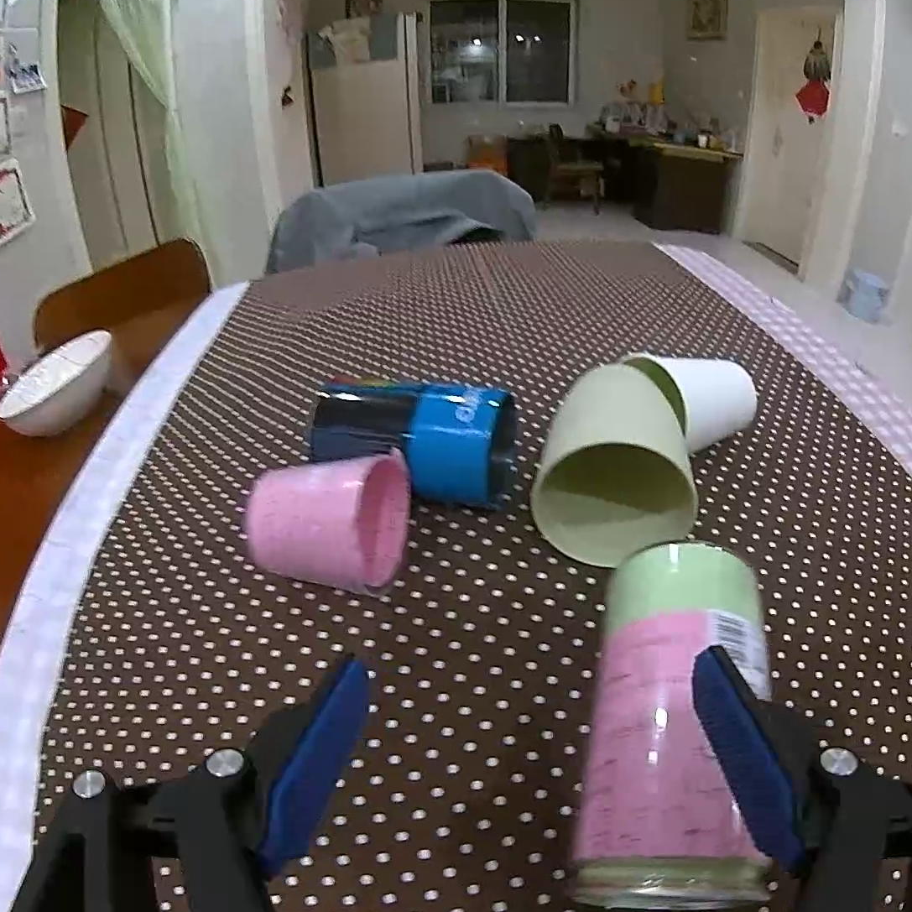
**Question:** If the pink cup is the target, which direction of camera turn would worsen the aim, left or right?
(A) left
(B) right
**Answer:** B

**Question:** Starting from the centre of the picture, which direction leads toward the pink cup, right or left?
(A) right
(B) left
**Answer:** B

